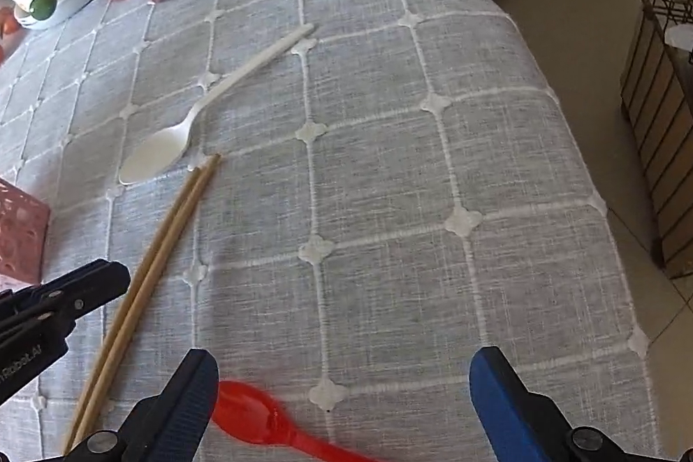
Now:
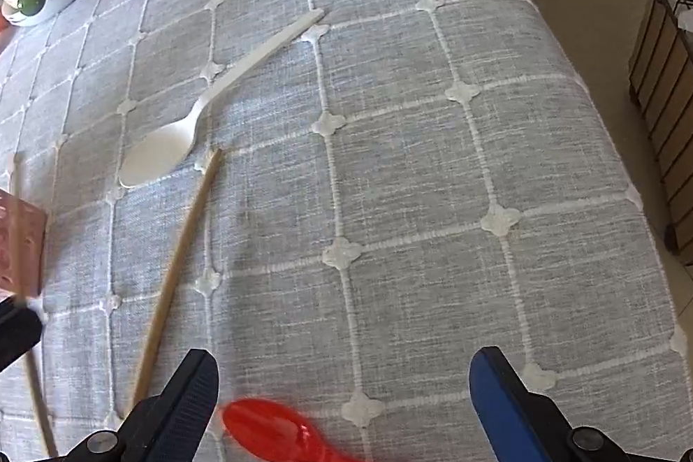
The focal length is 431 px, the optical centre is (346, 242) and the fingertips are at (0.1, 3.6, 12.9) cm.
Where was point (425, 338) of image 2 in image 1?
[388, 329]
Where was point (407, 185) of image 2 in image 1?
[379, 189]
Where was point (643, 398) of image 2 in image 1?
[599, 395]
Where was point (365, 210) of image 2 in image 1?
[339, 210]
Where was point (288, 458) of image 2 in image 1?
[258, 438]
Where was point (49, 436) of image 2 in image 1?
[41, 416]
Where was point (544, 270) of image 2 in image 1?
[502, 269]
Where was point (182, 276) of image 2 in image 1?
[171, 268]
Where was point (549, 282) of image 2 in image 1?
[507, 280]
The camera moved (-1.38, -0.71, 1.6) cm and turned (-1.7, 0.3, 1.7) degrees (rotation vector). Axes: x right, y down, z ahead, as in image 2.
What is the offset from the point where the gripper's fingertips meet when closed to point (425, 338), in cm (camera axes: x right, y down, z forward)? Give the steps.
Match in image 1: (388, 329)
Lens distortion: small
Corrected for the turn = (388, 329) rotated by (1.7, -0.3, -1.7) degrees = (388, 314)
Shift in x = 388 - 425 = -37 px
Pixels from centre = 388 - 346 = 42 px
Depth = (focal length * move right - pixels from centre * move ahead) / shift = (431 * (-1.38) - 42 * 1.6) / (-37) = (-594.78 - 67.2) / (-37) = -661.98 / (-37) = 17.9 cm
Right of the camera ≈ 3.4 cm
Down from the camera ≈ 4.1 cm
From the fingertips = (right, down, depth) - fingertips = (3.4, 4.1, 17.9) - (0.1, 3.6, 12.9) = (3.3, 0.5, 5.0) cm
Between the fingers? no
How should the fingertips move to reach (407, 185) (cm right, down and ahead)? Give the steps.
Match in image 1: (379, 189)
Lens distortion: small
Corrected for the turn = (379, 189) rotated by (1.7, -0.3, -1.7) degrees = (375, 175)
Shift in x = 375 - 407 = -32 px
Pixels from centre = 375 - 346 = 29 px
Depth = (focal length * move right - pixels from centre * move ahead) / shift = (431 * (-1.38) - 29 * 1.6) / (-32) = (-594.78 - 46.4) / (-32) = -641.18 / (-32) = 20.0 cm
Right of the camera = (x - centre x) * depth / focal length = (407 - 346) * 20.0 / 431 = 2.8 cm
Down from the camera = (y - centre y) * depth / focal length = (185 - 242) * 20.0 / 431 = -2.6 cm
From the fingertips = (right, down, depth) - fingertips = (2.8, -2.6, 20.0) - (0.1, 3.6, 12.9) = (2.7, -6.2, 7.1) cm
Between the fingers? no
